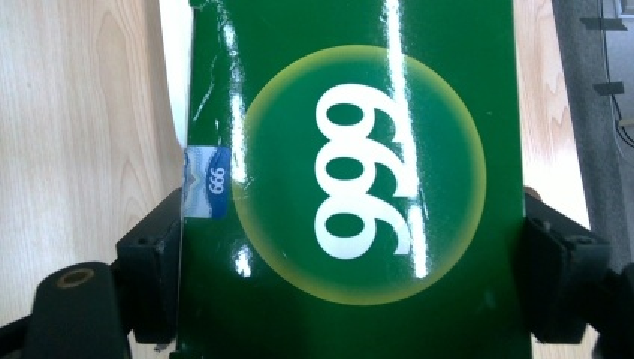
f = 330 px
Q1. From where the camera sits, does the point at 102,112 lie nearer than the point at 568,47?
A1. yes

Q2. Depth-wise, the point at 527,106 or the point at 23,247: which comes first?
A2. the point at 23,247

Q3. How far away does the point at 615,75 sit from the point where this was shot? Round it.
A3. ~1.22 m

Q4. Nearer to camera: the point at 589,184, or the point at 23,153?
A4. the point at 23,153

